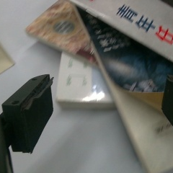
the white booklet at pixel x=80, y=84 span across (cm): 4.5
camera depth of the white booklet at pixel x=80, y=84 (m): 0.147
